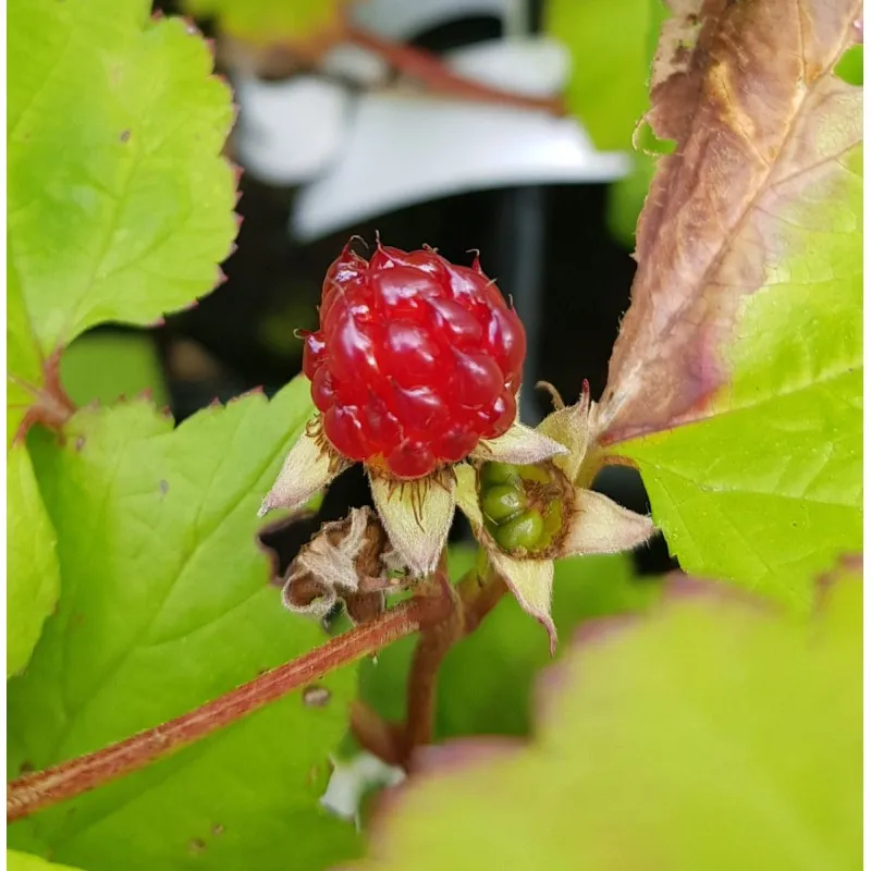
From the viewpoint of this photo, the red raspberry fruit at (412,360) is 8 cm away.
The distance between the lens and the raspberry stem at (281,681) is 8 cm.
The camera's distance to the green serrated leaf at (777,420) comes out to 10 cm.
From the lens, the surface at (638,362) is about 10 cm away.
The distance separating the raspberry stem at (281,681) and the red raspberry fruit at (412,360) is roughly 2 cm.
distance from the surface at (230,481) to the green serrated leaf at (777,420) is roughly 4 cm
